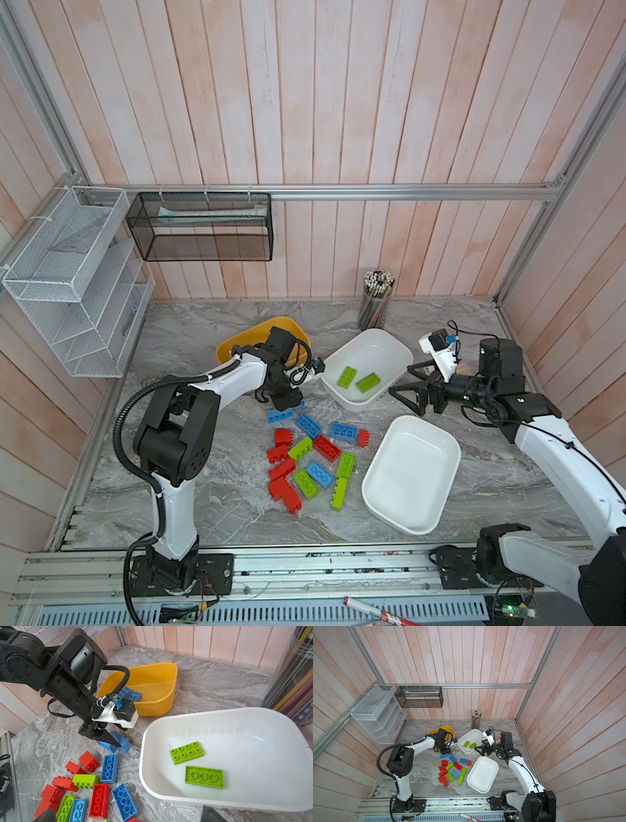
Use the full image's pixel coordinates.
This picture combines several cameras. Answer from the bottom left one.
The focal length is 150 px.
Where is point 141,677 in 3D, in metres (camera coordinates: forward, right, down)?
(0.514, -0.055, -0.149)

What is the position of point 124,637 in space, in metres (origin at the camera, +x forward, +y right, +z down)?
(0.811, -0.179, -0.442)

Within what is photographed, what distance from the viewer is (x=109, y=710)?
0.272 m

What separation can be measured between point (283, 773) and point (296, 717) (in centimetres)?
10.5

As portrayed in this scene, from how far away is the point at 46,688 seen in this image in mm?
240

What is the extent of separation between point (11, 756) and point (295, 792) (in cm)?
77.5

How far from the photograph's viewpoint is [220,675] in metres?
0.482

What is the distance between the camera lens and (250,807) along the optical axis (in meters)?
0.217

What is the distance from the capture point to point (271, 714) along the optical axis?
0.985 feet

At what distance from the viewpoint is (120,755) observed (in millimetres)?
379

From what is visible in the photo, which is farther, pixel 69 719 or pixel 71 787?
pixel 69 719

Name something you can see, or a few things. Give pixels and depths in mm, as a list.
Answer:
- on-edge blue brick (123, 741): 364 mm
- yellow tub (162, 705): 394 mm
- white tub (268, 712): 302 mm

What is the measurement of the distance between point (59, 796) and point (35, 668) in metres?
0.287

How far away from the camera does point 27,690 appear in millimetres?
581

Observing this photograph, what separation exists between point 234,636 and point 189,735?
32.2 cm

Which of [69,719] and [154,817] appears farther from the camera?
[69,719]

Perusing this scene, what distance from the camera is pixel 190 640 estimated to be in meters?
0.584

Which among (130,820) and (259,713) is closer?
(130,820)
